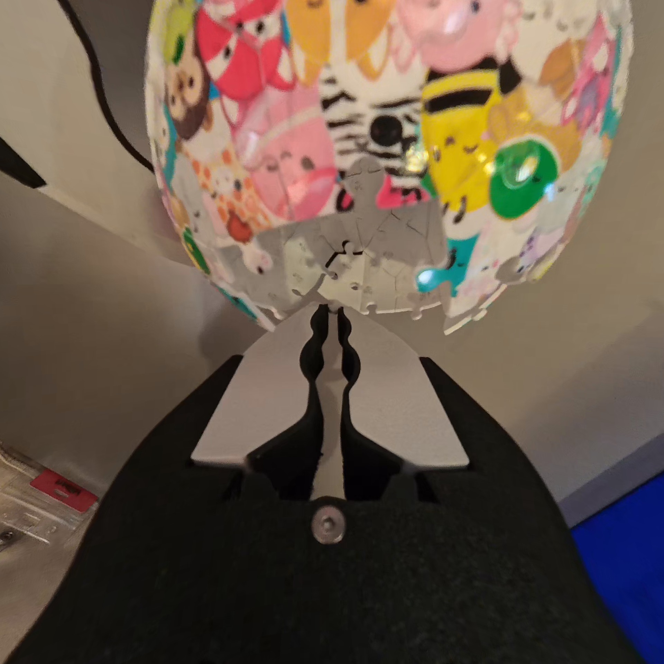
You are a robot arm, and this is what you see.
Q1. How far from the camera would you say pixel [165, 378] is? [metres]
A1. roughly 0.222 metres

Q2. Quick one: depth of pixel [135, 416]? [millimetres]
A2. roughly 238 millimetres

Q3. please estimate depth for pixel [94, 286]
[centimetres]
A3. roughly 19.9 centimetres

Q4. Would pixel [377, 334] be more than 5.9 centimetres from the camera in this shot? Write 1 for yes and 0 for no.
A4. 1

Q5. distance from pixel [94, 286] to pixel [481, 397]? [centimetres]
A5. roughly 29.0 centimetres

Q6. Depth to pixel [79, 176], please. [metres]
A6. roughly 0.072 metres

